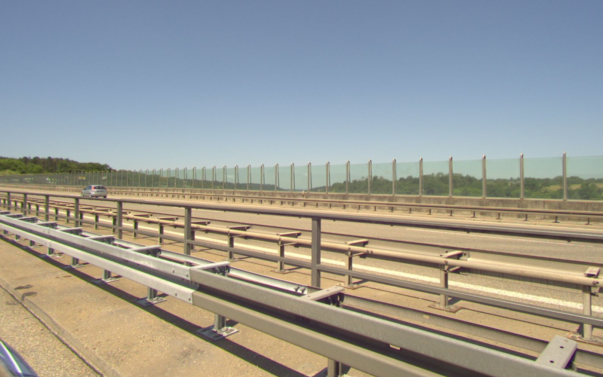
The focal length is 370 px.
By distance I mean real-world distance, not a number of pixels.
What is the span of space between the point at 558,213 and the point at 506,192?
3.22 metres

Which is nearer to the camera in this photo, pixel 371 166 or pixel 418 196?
pixel 418 196

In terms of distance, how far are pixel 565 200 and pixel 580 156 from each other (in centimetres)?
227

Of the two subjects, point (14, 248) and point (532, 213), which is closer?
point (14, 248)

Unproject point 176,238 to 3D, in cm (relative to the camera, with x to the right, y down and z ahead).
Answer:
(-325, 127, 982)

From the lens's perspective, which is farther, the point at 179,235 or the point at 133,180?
the point at 133,180

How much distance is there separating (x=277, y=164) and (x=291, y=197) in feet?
11.0

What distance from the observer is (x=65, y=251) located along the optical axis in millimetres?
7457

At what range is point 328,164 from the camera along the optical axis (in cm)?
2988

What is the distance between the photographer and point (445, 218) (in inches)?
853

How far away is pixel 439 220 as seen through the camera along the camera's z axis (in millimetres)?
20762

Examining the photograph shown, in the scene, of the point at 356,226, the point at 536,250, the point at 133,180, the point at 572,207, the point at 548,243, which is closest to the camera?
the point at 536,250

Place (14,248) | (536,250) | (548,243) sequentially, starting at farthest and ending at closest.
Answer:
1. (548,243)
2. (536,250)
3. (14,248)

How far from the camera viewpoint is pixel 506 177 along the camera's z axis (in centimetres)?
2136

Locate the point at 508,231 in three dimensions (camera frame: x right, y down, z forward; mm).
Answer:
(8278, 1651, 14822)

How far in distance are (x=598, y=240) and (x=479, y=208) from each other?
8751mm

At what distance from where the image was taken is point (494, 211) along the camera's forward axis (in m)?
20.4

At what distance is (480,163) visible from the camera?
22.3 m

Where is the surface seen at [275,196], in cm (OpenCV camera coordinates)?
(-236, 66, 3392)

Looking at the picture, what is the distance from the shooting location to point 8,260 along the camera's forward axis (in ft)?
21.9

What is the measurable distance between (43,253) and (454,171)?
21656 millimetres

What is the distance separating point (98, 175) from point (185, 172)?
1110 inches

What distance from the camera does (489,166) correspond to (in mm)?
21908
